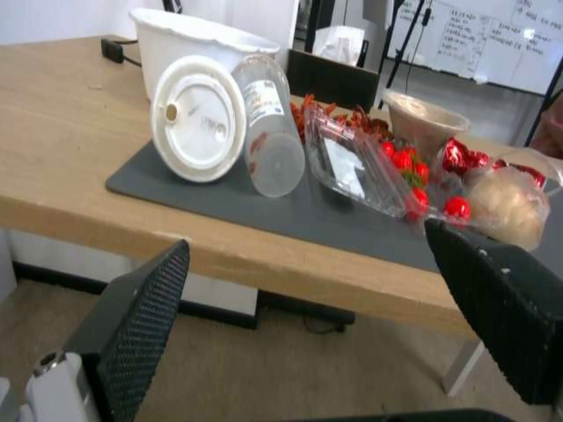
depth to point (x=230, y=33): 51 cm
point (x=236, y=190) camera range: 27 cm
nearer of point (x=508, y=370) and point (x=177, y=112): point (x=508, y=370)
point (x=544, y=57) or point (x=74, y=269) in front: point (x=74, y=269)
